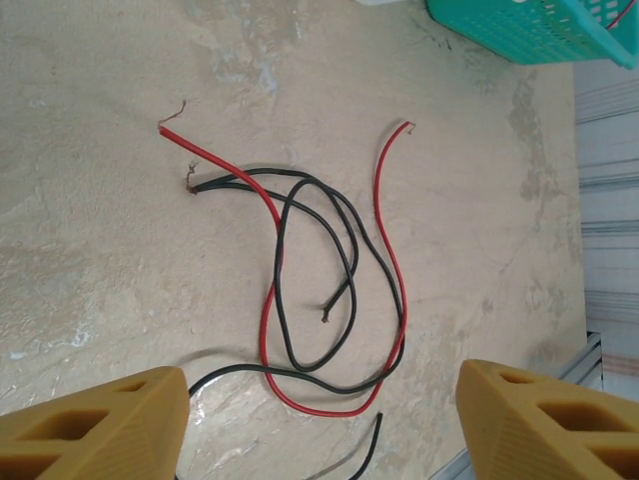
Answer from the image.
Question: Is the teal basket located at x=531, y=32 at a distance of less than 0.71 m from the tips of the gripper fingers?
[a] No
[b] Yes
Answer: b

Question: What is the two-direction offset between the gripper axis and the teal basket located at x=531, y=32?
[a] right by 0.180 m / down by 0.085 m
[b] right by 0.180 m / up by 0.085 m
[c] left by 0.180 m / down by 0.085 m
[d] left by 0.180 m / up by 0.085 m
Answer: b

